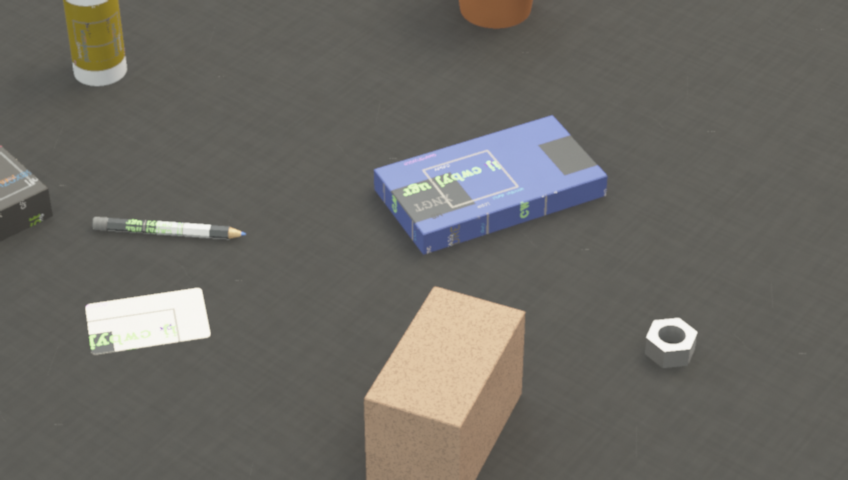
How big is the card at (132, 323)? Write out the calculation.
Real size ≈ 8.5 cm
Edge pixels: (89, 330), (205, 312)
Apparent size = √((205 − 89)² + (330 − 312)²) = 117 px
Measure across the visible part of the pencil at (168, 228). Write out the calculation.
Real size ≈ 11.9 cm
Edge pixels: (92, 223), (244, 234)
Apparent size = √((244 − 92)² + (234 − 223)²) = 152 px
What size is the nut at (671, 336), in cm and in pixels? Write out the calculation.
Real size ≈ 3.7 cm
Edge pixels: (668, 367), (673, 319)
Apparent size = √((673 − 668)² + (367 − 319)²) = 48 px
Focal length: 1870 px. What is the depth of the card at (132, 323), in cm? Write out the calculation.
Depth = focal length × real size / apparent size = 1870 × 8.5 / 117 = 135.9 cm
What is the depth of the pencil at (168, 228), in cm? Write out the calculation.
Depth = focal length × real size / apparent size = 1870 × 11.9 / 152 = 146.4 cm
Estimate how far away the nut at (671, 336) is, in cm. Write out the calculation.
Depth = focal length × real size / apparent size = 1870 × 3.7 / 48 = 144.1 cm
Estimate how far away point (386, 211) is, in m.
1.468
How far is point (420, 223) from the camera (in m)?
1.424
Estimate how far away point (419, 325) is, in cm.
125.3
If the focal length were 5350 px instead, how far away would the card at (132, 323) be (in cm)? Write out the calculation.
Depth = focal length × real size / apparent size = 5350 × 8.5 / 117 = 388.7 cm
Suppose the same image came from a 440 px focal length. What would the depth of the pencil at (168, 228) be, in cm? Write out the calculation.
Depth = focal length × real size / apparent size = 440 × 11.9 / 152 = 34.4 cm
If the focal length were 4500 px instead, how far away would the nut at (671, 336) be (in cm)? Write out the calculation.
Depth = focal length × real size / apparent size = 4500 × 3.7 / 48 = 346.9 cm
